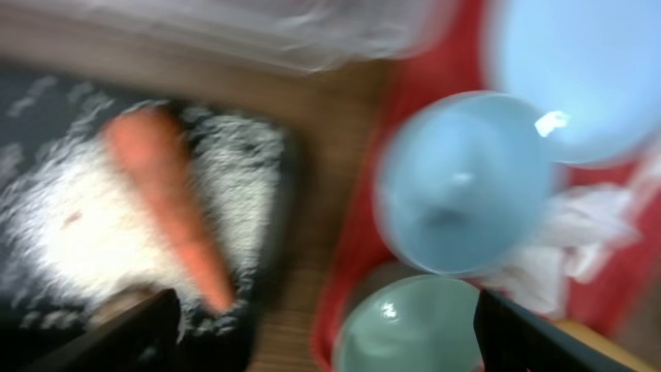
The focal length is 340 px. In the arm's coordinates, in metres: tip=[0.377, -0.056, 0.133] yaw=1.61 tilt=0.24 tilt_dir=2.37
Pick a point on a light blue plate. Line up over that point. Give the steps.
Light blue plate: at (465, 182)
Going straight down, the gripper lands at: (293, 176)
Offset right in the picture ≈ 0.130 m
Offset up in the picture ≈ -0.009 m
Picture right, in the arm's axes = (cos(yaw), sin(yaw)) = (cos(1.61), sin(1.61)) = (-0.039, 0.999)
Picture up, in the arm's axes = (-sin(yaw), cos(yaw)) = (-0.999, -0.039)
Move = offset right × picture right + offset up × picture up = 0.130 × (-0.039, 0.999) + (-0.009) × (-0.999, -0.039) = (0.004, 0.130) m
Goal = tip + move = (0.377, -0.056) + (0.004, 0.130) = (0.381, 0.074) m
Length of the move = √(0.004² + 0.130²) = 0.130 m
Already lined up (within 0.02 m)? 0.130 ≥ 0.02, so no
